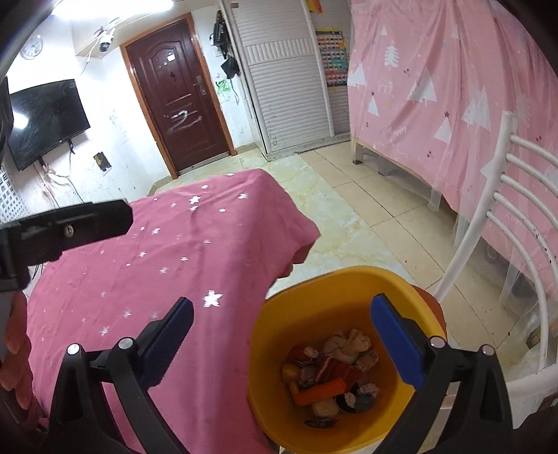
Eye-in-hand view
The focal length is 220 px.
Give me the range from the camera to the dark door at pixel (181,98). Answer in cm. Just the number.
194.7

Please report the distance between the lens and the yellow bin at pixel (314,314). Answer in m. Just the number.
0.318

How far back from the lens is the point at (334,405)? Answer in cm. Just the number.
29.1

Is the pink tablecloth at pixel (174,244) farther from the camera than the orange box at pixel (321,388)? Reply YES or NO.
NO

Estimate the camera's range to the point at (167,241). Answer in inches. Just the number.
8.4

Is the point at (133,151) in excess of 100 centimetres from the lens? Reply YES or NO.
YES

